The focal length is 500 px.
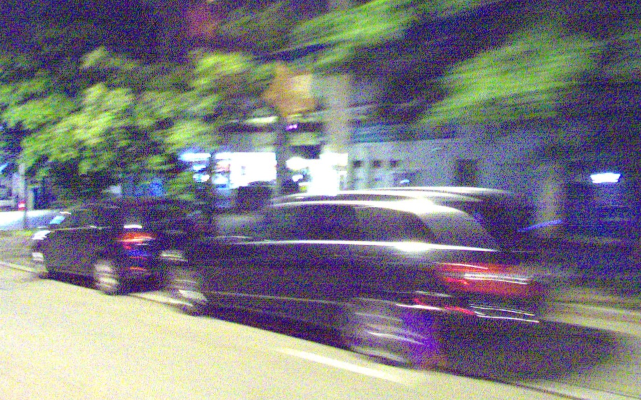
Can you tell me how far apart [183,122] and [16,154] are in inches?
305

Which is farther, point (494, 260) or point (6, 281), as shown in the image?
point (6, 281)

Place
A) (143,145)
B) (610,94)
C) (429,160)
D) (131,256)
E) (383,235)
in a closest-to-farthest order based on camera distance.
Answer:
(383,235), (610,94), (131,256), (143,145), (429,160)

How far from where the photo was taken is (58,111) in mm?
13435

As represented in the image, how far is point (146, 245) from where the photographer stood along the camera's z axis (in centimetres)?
736

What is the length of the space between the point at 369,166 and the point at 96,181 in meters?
13.1

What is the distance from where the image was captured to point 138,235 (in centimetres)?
735

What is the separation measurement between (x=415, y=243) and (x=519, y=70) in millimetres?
2420

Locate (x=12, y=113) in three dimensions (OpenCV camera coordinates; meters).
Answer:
(-8.49, -2.32, 13.28)

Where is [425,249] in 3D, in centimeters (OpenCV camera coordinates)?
(87, 40, 422)

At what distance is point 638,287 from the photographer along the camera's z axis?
642cm

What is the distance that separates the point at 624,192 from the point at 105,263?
56.0ft

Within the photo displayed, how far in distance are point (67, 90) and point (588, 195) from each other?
16.3 metres

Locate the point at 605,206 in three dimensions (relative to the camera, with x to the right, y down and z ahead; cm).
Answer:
(730, 16, 1326)

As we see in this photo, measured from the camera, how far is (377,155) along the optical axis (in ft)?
79.4

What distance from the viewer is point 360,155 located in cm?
2486

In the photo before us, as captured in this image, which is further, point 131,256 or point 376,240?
point 131,256

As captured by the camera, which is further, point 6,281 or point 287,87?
point 287,87

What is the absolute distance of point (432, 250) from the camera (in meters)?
4.22

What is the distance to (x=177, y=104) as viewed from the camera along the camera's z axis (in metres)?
10.4

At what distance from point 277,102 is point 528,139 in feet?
40.3

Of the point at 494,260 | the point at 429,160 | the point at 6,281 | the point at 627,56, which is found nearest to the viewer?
the point at 494,260

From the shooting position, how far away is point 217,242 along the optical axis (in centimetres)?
594
